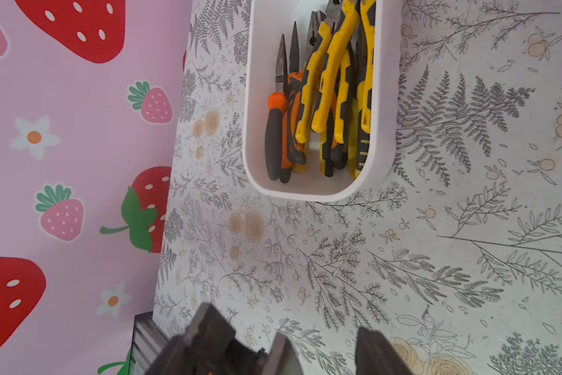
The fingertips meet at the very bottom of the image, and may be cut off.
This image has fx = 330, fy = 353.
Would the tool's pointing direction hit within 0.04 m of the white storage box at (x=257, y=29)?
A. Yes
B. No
B.
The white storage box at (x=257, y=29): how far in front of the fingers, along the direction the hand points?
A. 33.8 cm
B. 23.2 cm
A.
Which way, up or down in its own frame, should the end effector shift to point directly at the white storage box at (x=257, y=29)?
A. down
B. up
B.
